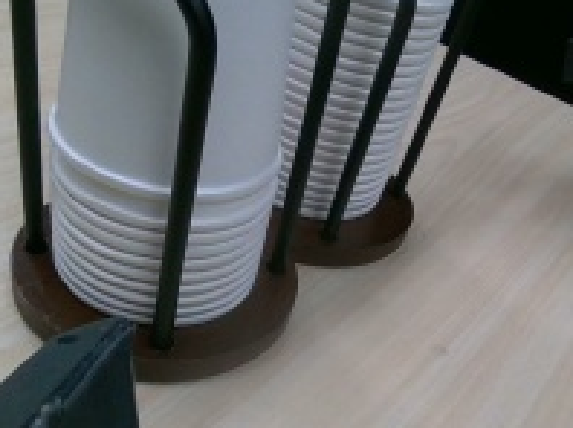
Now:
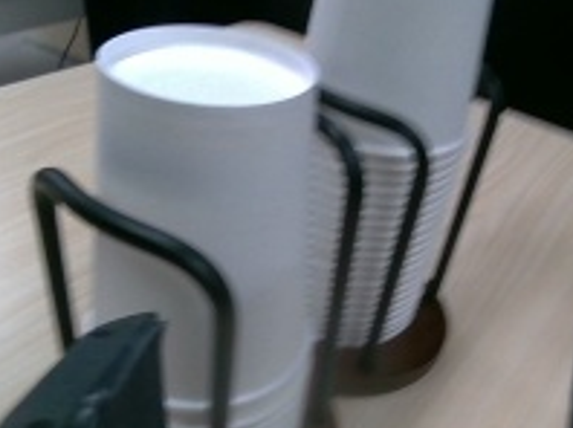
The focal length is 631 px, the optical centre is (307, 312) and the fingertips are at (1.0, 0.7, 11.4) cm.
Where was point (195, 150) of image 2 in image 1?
out of view
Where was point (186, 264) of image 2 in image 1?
out of view
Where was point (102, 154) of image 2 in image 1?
out of view
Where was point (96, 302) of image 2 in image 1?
[61, 92]
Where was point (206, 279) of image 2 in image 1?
[193, 6]
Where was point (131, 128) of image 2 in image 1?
out of view
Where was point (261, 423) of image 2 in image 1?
[226, 230]
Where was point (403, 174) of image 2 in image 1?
[386, 23]
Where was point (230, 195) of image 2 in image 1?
out of view
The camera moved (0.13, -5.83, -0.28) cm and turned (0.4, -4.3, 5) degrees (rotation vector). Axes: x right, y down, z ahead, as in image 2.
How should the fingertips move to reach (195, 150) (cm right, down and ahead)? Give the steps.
Same point in image 1: out of view, so can't triangulate
Estimated depth: about 14.3 cm
Right of the camera = (x - centre x) * depth / focal length = (195 - 307) * 14.3 / 631 = -2.5 cm
Down from the camera = (y - centre y) * depth / focal length = (150 - 312) * 14.3 / 631 = -3.7 cm
Offset = (right, down, depth) - fingertips = (-2.5, -3.7, 14.3) - (1.0, 0.7, 11.4) = (-3.5, -4.4, 2.9) cm
Would closing now pinch that exact spot? no
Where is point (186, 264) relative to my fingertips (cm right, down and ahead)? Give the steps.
Same point in image 1: out of view, so can't triangulate
Estimated depth: about 13.9 cm
Right of the camera = (x - centre x) * depth / focal length = (186 - 307) * 13.9 / 631 = -2.7 cm
Down from the camera = (y - centre y) * depth / focal length = (264 - 312) * 13.9 / 631 = -1.1 cm
Offset = (right, down, depth) - fingertips = (-2.7, -1.1, 13.9) - (1.0, 0.7, 11.4) = (-3.7, -1.8, 2.5) cm
Would closing now pinch that exact spot? no
